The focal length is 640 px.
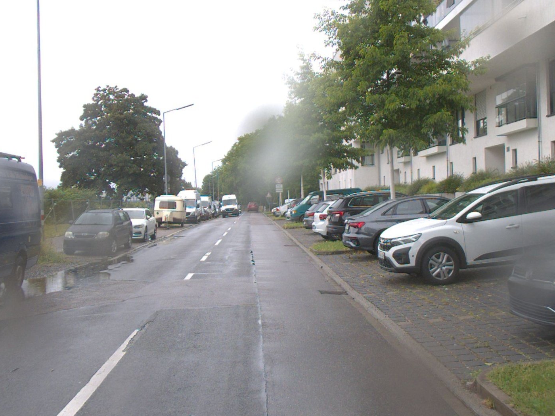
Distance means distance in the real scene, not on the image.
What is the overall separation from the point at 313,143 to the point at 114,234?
49.1 feet

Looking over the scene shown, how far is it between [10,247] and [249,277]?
4.89m

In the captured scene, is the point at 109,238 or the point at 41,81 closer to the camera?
the point at 41,81

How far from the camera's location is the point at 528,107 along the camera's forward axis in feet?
102

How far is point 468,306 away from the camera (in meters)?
9.15

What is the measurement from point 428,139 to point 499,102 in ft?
48.1

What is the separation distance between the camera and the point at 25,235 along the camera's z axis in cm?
1351

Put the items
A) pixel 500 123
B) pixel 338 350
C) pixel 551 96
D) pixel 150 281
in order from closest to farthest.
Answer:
pixel 338 350 < pixel 150 281 < pixel 551 96 < pixel 500 123

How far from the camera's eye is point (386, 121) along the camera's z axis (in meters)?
18.3

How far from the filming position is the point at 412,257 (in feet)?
35.9

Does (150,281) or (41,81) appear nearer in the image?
(150,281)

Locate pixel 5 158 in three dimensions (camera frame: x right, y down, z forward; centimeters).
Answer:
(-577, -101, 1346)

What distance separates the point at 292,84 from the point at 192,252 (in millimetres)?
17032

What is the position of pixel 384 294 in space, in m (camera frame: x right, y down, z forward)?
(1.79, 1.39, 10.76)

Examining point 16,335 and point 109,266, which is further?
point 109,266

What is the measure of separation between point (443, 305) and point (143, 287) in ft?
19.9

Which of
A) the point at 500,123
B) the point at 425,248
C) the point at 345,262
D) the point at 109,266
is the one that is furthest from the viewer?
the point at 500,123

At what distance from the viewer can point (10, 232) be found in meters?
12.6

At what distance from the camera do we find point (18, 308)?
1091 centimetres

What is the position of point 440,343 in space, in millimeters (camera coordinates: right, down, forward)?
(1792, 1428, 7118)

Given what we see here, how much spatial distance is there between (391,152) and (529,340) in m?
11.2

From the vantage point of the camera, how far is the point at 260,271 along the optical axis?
1523 centimetres

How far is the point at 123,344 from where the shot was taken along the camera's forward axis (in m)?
7.04
